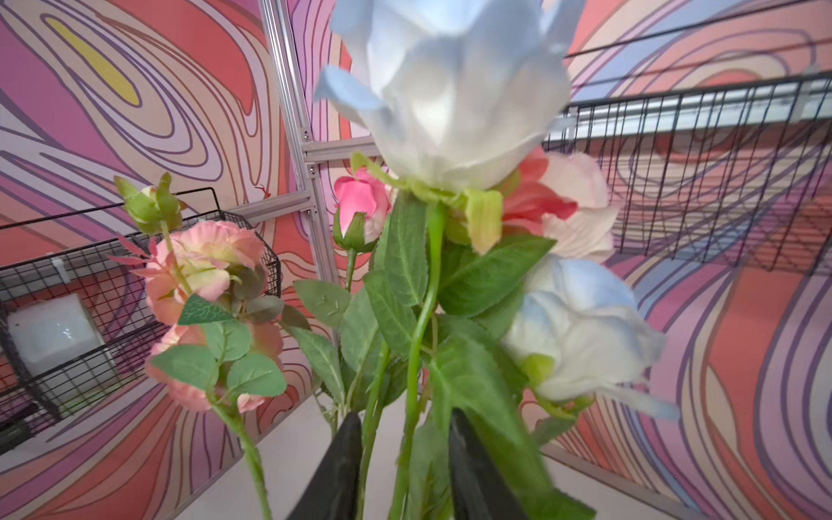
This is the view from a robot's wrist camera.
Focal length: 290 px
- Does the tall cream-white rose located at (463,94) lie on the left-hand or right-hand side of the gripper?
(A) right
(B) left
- A
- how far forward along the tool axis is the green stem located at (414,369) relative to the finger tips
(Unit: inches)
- 0.6 in
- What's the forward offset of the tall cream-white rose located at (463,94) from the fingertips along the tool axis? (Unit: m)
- 0.018 m
